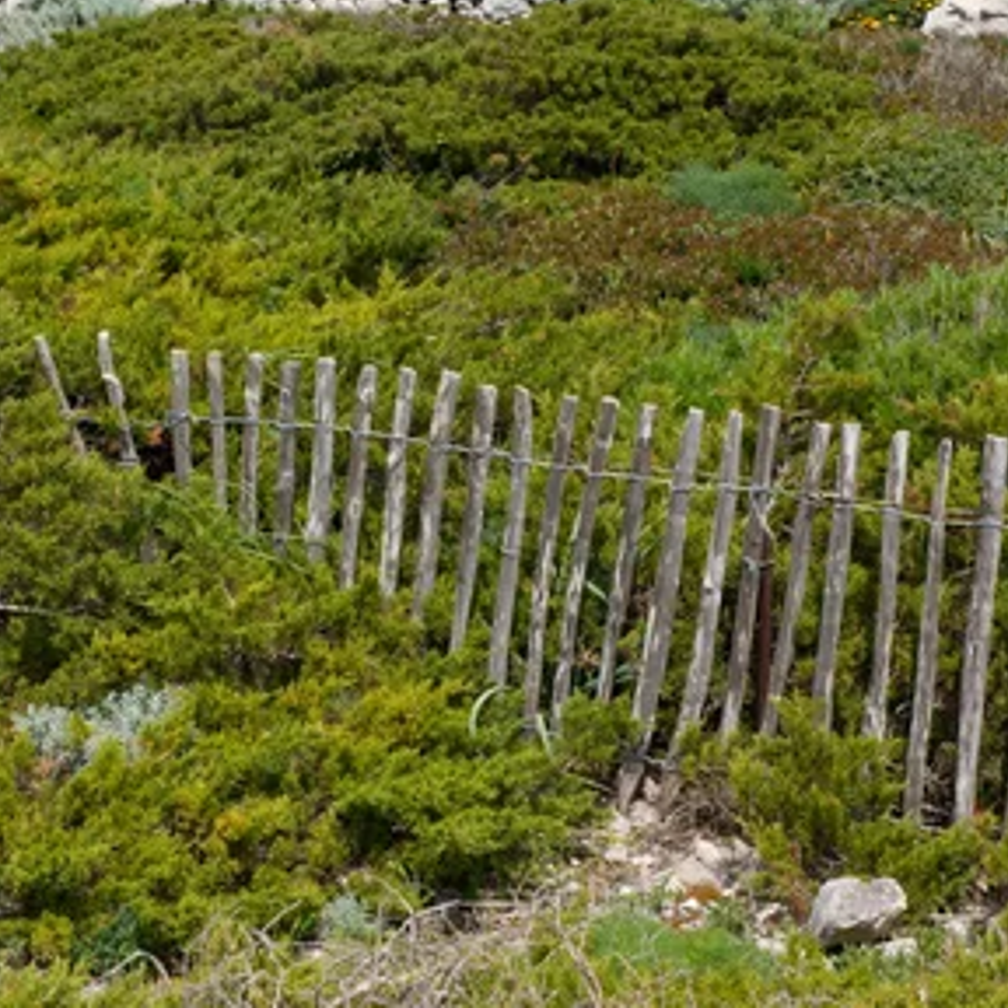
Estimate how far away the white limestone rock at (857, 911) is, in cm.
426.2
